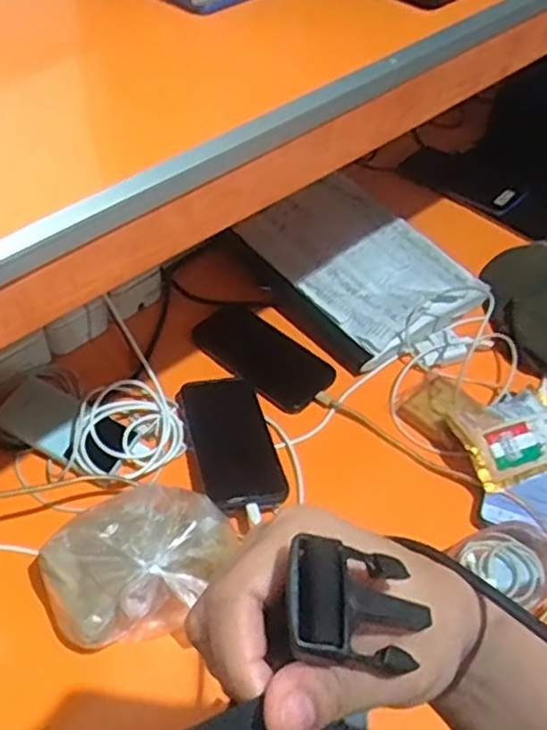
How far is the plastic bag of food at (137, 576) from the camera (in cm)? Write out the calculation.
Edges: (49, 611), (229, 522)
Real size ≈ 16.5 cm
Apparent size = √((229 - 49)² + (611 - 522)²) = 201 px
Focal length ≈ 700 px
Depth = focal length · real size / apparent size = 700 · 16.5 / 201 = 57.5 cm
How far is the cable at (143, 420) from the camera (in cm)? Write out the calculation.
Edges: (70, 445), (186, 445)
Real size ≈ 11.4 cm
Apparent size = 186 - 70 = 116 px
Depth = focal length · real size / apparent size = 700 · 11.4 / 116 = 68.8 cm
